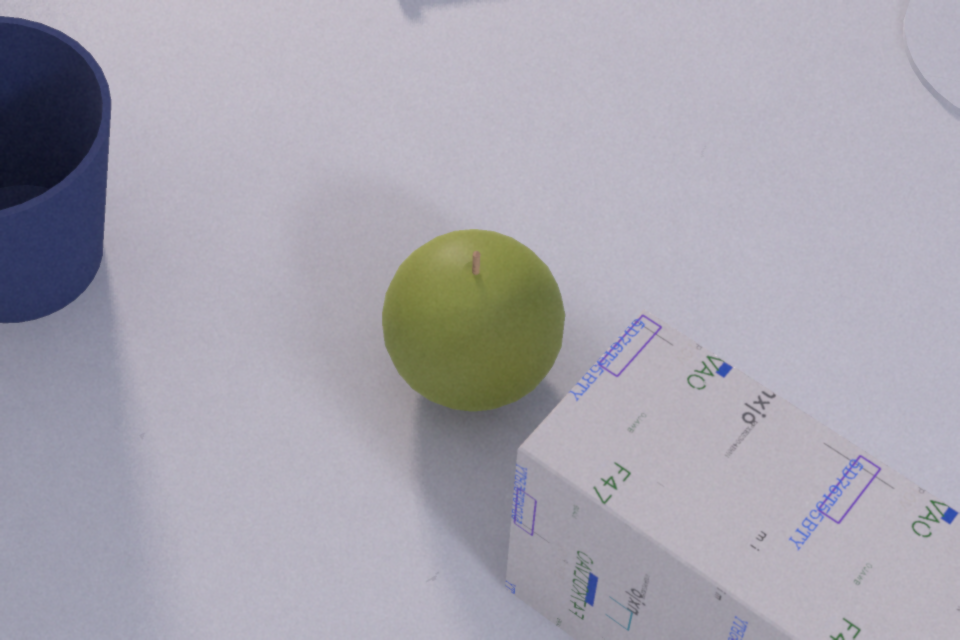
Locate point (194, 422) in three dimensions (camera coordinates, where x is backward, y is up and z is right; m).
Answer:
(-0.665, -0.036, -0.100)

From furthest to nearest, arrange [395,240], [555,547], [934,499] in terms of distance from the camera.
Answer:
[395,240], [555,547], [934,499]

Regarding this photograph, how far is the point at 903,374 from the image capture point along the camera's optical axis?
68.5cm

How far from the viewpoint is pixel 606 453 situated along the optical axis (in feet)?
1.815

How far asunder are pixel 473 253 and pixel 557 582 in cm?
11.1

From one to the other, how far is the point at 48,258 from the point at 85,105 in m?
0.058

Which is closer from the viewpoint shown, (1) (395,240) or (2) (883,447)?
(2) (883,447)

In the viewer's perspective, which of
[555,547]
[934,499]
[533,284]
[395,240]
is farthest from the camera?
[395,240]

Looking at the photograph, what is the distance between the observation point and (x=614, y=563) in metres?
0.564

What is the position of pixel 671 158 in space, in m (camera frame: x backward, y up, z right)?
(-0.737, 0.063, 0.075)

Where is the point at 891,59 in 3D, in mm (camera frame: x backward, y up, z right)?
(-769, 106, 167)

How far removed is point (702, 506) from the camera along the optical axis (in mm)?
544

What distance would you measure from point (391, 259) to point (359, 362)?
0.047 metres

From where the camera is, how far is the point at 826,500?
1.793ft

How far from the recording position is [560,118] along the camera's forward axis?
2.450 ft

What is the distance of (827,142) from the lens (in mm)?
744

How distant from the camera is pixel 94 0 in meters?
0.775

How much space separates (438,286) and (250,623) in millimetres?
128

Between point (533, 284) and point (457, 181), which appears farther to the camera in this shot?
point (457, 181)

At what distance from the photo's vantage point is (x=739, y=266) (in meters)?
0.709

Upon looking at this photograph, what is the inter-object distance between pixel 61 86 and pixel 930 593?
13.75 inches

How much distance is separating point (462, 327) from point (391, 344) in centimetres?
3.1
